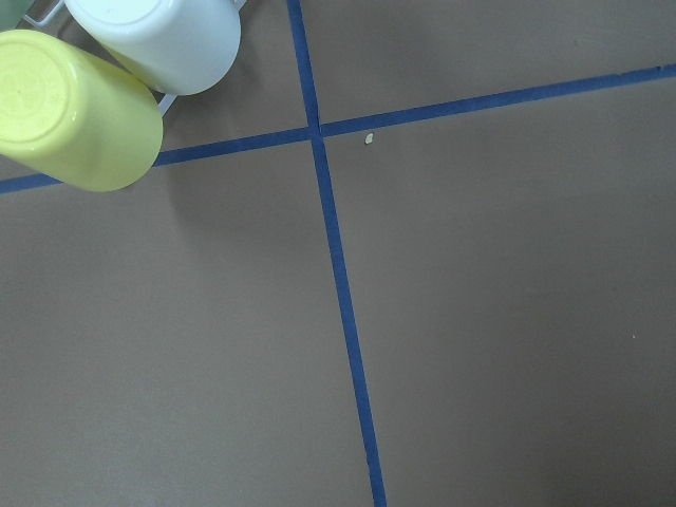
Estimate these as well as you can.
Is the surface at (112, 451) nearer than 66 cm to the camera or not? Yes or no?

Yes

